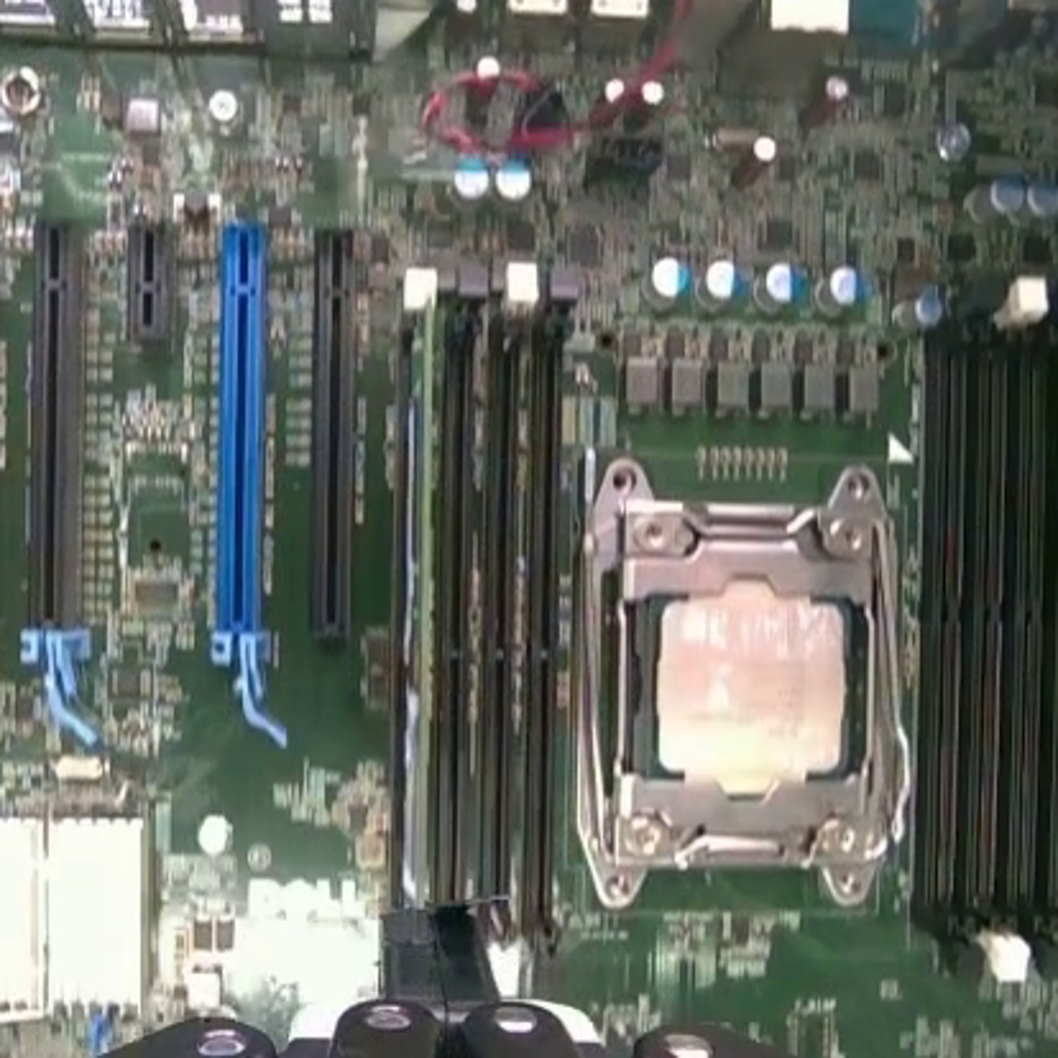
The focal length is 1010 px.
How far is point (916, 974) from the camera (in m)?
0.239
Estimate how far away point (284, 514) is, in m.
0.230
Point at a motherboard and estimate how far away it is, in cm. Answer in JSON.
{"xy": [486, 461], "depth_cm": 23.0}
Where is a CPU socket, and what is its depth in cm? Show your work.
Pixel: (737, 645)
Edge pixels: (742, 504), (742, 867)
Apparent span = 867 - 504 = 363 px
Physical span ~ 8.4 cm
Depth = focal length * physical span / apparent span = 1010 * 8.4 / 363 = 23.4 cm
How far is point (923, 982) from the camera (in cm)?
23.9
